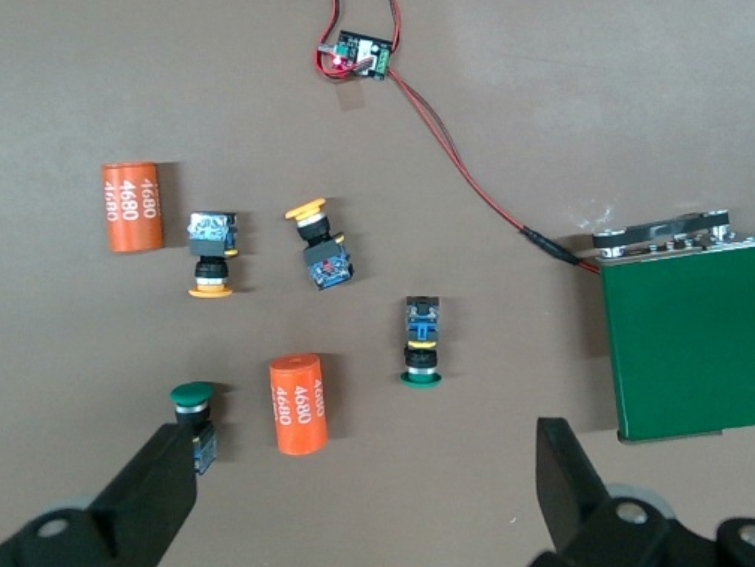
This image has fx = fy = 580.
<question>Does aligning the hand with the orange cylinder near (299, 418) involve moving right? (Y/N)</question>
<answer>N</answer>
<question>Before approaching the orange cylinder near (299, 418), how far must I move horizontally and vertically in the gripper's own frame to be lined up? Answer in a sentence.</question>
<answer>The sideways and vertical offset from the gripper's axis to the orange cylinder near (299, 418) is 85 mm to the left and 150 mm down.</answer>
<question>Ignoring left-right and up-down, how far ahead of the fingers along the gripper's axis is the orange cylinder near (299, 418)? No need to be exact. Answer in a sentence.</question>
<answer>In the gripper's forward direction, the gap from the tips to the orange cylinder near (299, 418) measures 340 mm.</answer>
